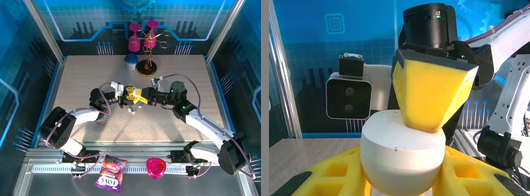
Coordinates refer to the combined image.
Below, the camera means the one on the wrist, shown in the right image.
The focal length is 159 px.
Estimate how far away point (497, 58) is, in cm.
25.9
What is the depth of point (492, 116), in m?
0.390
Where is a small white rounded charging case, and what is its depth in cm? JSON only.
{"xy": [403, 156], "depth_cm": 6.2}
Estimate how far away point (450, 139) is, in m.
0.151
